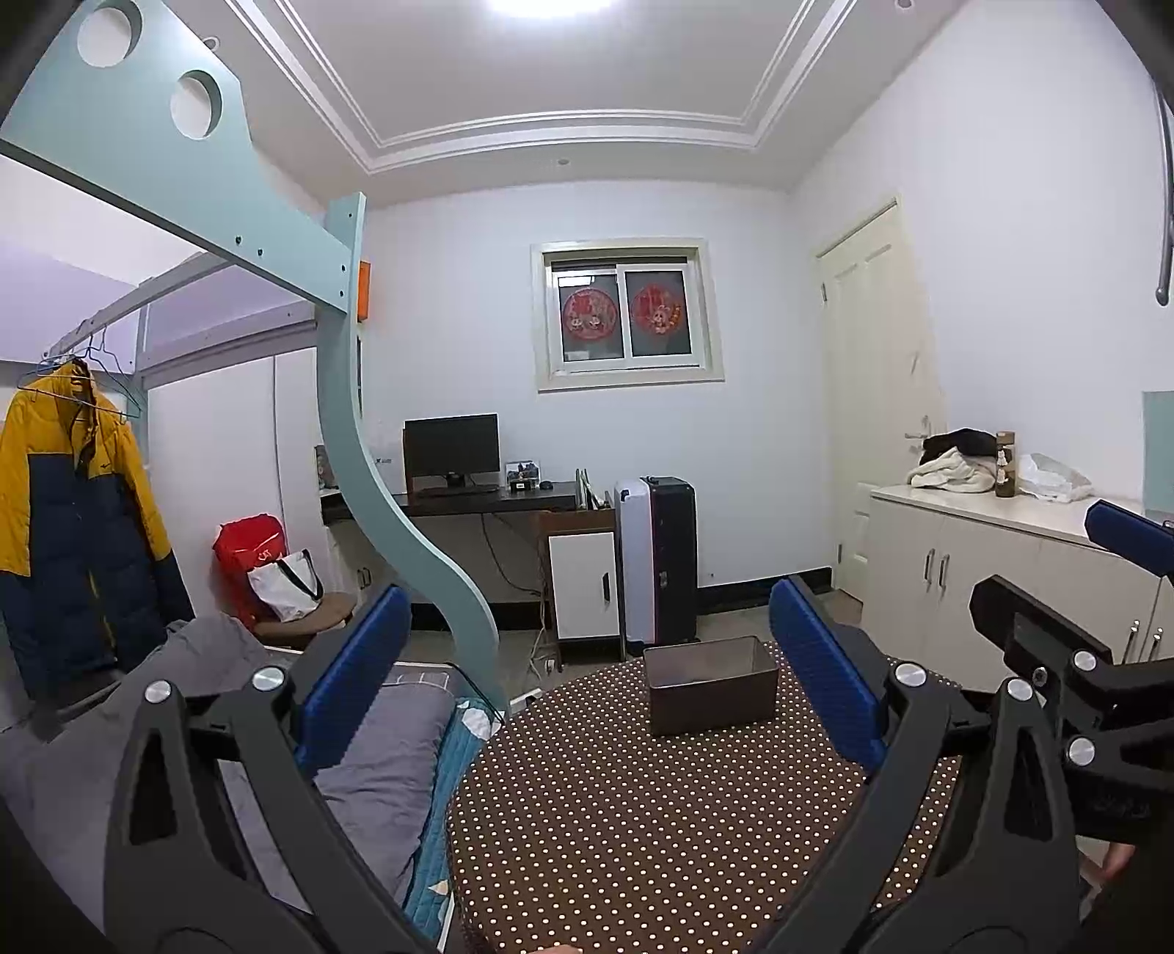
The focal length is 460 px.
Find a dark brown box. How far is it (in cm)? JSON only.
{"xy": [715, 684], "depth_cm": 41.4}
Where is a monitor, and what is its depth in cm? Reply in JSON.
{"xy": [438, 445], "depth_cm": 227.9}
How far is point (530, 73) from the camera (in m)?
1.52
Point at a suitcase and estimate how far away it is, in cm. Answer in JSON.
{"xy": [654, 508], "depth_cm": 189.0}
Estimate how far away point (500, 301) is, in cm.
239.9
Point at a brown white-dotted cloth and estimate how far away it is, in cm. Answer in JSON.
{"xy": [593, 833], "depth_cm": 28.0}
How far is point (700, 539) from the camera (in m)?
2.46
